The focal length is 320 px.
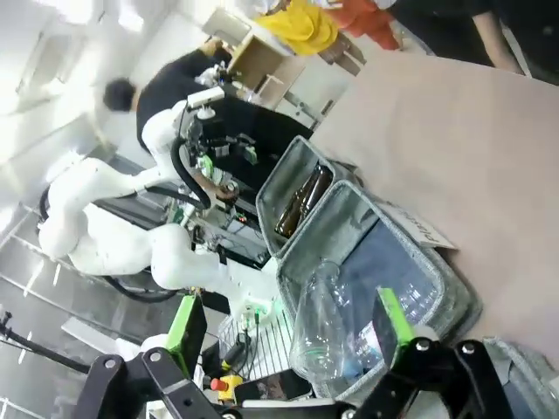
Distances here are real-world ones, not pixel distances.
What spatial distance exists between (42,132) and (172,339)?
345.4cm

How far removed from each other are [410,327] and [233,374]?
92.2 cm

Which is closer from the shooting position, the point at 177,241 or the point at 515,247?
the point at 515,247

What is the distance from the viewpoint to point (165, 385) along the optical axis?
8.8cm

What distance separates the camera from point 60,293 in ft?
8.670

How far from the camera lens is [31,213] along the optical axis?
8.962 feet

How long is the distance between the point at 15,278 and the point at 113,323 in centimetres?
124.7

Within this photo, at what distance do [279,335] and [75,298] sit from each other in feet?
9.701

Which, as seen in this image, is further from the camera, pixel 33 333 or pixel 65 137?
pixel 65 137

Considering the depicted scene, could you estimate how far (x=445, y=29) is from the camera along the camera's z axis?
77.8 cm

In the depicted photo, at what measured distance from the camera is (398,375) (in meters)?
0.092

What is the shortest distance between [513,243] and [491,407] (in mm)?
332

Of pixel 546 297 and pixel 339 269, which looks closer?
pixel 546 297

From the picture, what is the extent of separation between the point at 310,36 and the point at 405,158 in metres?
2.043

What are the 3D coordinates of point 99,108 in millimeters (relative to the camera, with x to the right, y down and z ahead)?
(-2501, -1487, 3707)

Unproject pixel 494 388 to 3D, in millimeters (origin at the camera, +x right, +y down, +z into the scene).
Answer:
(69, 55, 74)

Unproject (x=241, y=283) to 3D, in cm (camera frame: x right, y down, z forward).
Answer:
(-11.3, 19.7, 91.2)

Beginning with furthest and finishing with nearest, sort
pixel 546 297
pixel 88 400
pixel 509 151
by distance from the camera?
pixel 509 151, pixel 546 297, pixel 88 400

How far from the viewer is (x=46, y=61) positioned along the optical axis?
1.896 meters

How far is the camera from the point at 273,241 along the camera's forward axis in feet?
2.306

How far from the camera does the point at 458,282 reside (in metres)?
0.306

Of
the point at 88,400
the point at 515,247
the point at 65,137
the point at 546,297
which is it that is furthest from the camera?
the point at 65,137

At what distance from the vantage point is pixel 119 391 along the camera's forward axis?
8.9 centimetres
